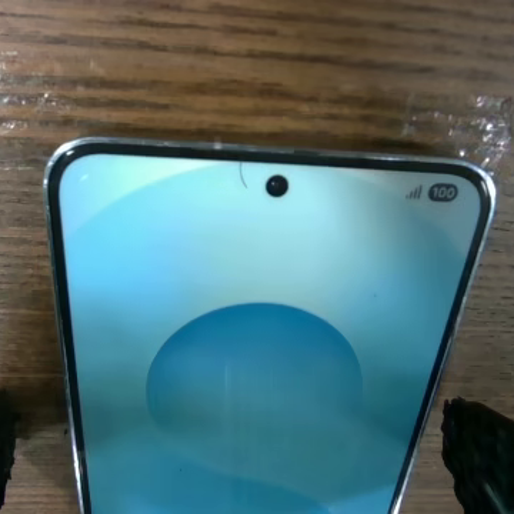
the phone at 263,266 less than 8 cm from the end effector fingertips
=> Yes.
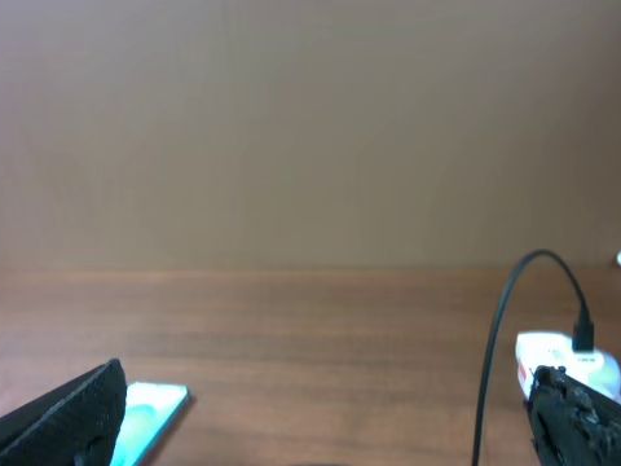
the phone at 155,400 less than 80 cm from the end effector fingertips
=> Yes.
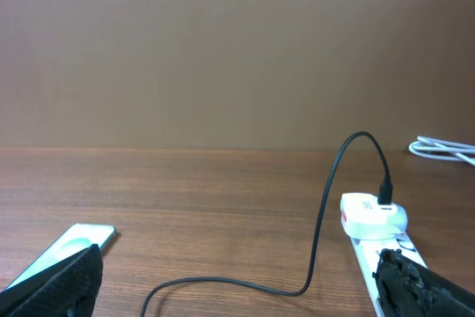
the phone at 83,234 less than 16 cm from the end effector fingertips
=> No.
